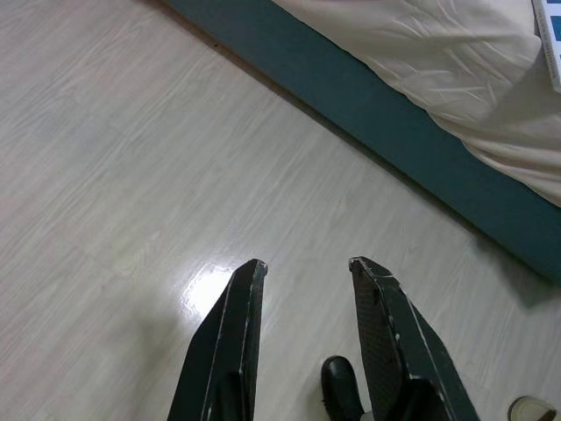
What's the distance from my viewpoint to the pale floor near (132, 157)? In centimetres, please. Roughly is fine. That's 77 cm.
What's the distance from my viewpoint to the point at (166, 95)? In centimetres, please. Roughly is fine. That's 83 cm.
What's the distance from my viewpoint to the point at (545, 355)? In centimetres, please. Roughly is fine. That's 88 cm.
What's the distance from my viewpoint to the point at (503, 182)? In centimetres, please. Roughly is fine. That's 69 cm.
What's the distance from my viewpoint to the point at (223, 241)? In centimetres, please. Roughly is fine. That's 76 cm.
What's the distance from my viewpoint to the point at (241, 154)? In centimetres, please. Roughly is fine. That's 83 cm.
